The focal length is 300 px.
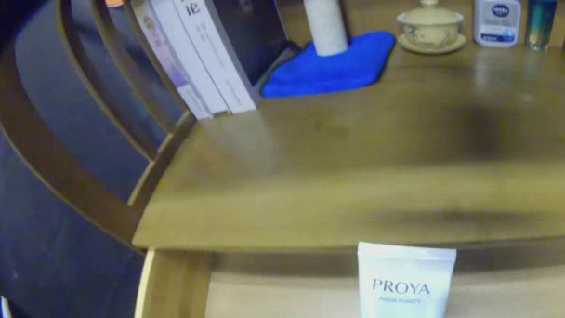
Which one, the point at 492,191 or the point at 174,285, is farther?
the point at 174,285

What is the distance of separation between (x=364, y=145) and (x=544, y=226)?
6.01 inches

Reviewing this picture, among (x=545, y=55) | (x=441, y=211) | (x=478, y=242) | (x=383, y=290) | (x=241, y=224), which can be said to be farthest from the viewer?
(x=545, y=55)

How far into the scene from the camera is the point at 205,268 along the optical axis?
33.5 centimetres

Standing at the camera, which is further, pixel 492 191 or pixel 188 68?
pixel 188 68

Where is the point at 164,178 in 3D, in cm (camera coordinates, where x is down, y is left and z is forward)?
(1.7, 14.1, 32.6)

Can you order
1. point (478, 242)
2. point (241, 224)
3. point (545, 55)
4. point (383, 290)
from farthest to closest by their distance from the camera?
point (545, 55) → point (241, 224) → point (478, 242) → point (383, 290)

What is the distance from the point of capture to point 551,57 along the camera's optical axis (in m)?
0.262

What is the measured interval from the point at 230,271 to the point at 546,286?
0.353m

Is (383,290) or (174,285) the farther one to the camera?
(174,285)

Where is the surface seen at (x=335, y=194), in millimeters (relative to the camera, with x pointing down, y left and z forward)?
(29, -37, 209)

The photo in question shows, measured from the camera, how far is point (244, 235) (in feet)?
0.710

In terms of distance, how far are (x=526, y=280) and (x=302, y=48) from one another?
1.455 ft

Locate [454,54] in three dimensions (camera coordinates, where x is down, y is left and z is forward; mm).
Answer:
(-166, -197, 317)

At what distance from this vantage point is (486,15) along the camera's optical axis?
0.275 metres

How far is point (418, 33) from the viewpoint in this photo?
0.301m

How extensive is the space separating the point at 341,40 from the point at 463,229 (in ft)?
1.052

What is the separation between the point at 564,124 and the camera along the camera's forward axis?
174 millimetres

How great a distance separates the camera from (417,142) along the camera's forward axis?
0.217 meters

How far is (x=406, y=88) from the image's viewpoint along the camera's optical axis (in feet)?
0.922

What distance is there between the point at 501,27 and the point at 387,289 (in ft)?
1.276

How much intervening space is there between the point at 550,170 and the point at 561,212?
43 millimetres

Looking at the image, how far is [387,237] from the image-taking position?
167 millimetres
